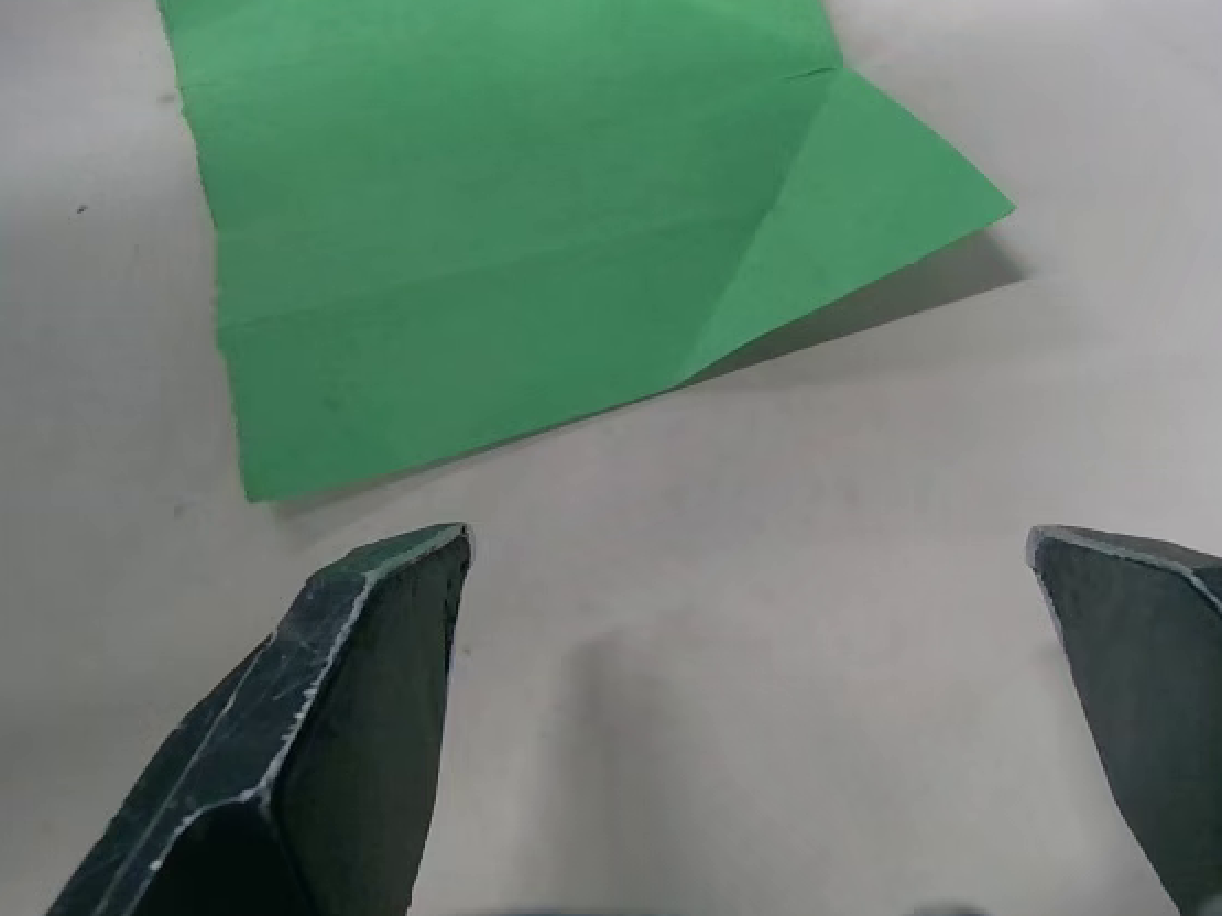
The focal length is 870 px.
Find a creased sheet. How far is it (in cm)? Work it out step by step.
Pixel: (527, 170)
Endpoints: (217, 237), (905, 110)
Size in pixels = sqrt((905 - 217)^2 + (237 - 110)^2) = 700 px
Actual size: about 15.1 cm
Distance = focal length * actual size / size in pixels = 870 * 15.1 / 700 = 18.8 cm
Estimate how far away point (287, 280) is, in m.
0.169
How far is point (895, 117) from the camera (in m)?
0.192
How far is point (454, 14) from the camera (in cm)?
21.7
